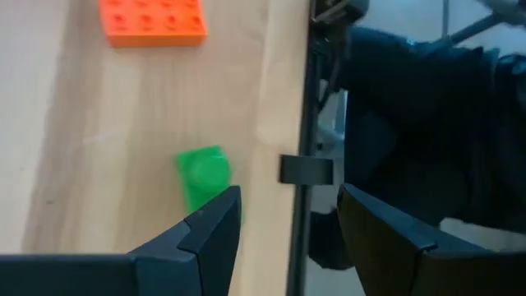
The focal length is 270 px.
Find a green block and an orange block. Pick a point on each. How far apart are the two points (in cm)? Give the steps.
Green block: pixel (203, 165), depth ≈ 17.7 cm
Orange block: pixel (143, 23), depth ≈ 17.9 cm
Gap in the image plane ≈ 10.5 cm
Depth gap = 17.9 - 17.7 = 0.2 cm
Distance = √(gap in the image plane² + depth gap²) = √(10.5² + 0.2²) = 10.5 cm
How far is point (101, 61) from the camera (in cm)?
18.2
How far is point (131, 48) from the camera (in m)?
0.191
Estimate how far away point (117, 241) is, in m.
0.183
